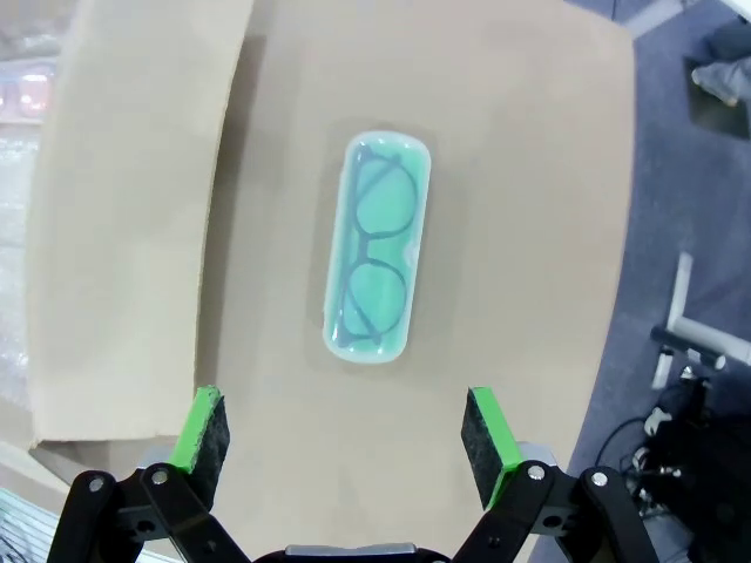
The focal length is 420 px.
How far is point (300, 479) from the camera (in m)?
0.341
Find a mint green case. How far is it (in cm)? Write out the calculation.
Position in the image: (378, 249)
Opposite edges: (359, 363), (391, 132)
Span in pixels = sqrt((391 - 359)^2 + (363 - 132)^2) = 233 px
Real span ≈ 17.3 cm
Depth = focal length * real span / span in pixels = 420 * 17.3 / 233 = 31.2 cm
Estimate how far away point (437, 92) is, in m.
0.299
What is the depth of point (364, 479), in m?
0.343
